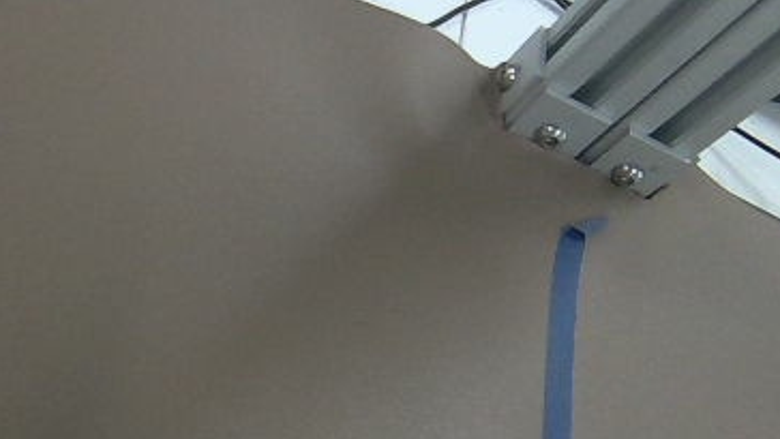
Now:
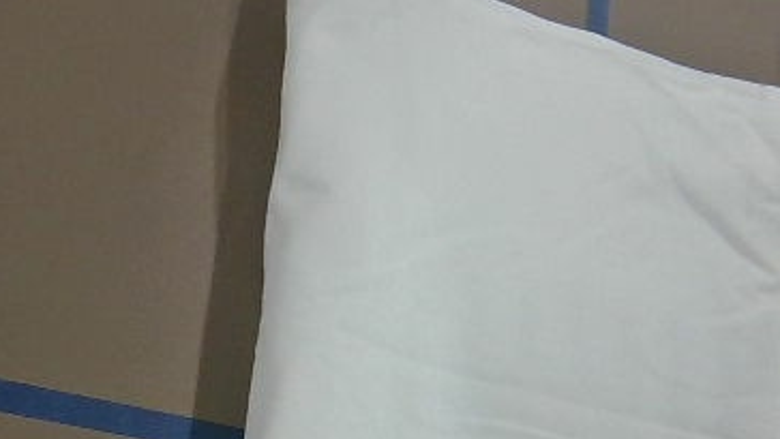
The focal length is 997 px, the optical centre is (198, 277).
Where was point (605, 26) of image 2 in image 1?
out of view
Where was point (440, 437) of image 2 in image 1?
out of view
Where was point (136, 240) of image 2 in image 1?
out of view
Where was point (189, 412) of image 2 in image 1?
out of view
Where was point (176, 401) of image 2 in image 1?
out of view
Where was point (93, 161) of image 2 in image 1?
out of view
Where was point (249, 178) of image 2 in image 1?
out of view
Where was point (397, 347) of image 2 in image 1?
out of view
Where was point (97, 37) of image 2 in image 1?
out of view
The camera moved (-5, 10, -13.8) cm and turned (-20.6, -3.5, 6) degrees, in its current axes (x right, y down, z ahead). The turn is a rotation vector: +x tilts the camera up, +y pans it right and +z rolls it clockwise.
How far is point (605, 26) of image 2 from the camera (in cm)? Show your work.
Same point in image 1: out of view, so can't triangulate
Estimated depth ≈ 40.8 cm
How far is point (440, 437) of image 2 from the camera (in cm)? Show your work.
Same point in image 1: out of view, so can't triangulate
Estimated depth ≈ 34.6 cm
